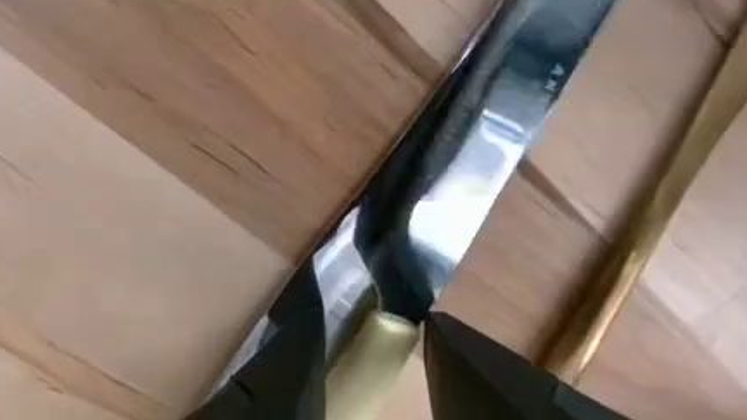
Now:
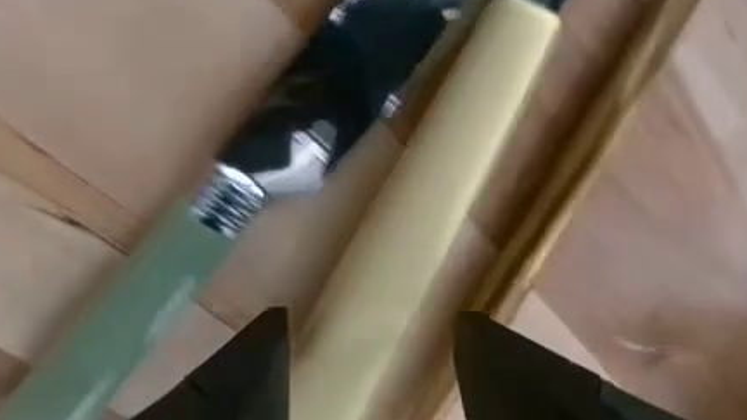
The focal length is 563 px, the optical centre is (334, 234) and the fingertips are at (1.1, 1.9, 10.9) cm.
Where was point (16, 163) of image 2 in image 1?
[100, 393]
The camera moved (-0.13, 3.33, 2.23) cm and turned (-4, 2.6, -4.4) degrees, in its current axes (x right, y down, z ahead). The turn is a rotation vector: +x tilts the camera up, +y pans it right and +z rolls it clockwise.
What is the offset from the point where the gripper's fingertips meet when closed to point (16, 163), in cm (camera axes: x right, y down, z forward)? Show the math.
Match in image 1: (100, 393)
Lens distortion: small
Without the rotation = (100, 393) rotated by (4, -2.6, 4.4) degrees = (63, 335)
Parallax in y = 335 − 163 = 172 px
Pixels from centre = 335 − 234 = 101 px
Depth = (focal length × move down − pixels from centre × move ahead) ÷ parallax = (563 × 3.33 − 101 × 2.23) ÷ 172 = (1874.79 − 225.23) ÷ 172 = 1649.56 ÷ 172 = 9.6 cm
Right of the camera = (x − centre x) × depth ÷ focal length = (16 − 334) × 9.6 ÷ 563 = -5.4 cm
Down from the camera = (y − centre y) × depth ÷ focal length = (163 − 234) × 9.6 ÷ 563 = -1.2 cm
From the fingertips = (right, down, depth) − fingertips = (-5.4, -1.2, 9.6) − (1.1, 1.9, 10.9) = (-6.5, -3.1, -1.3) cm
Would the fingertips close on that exact spot? no
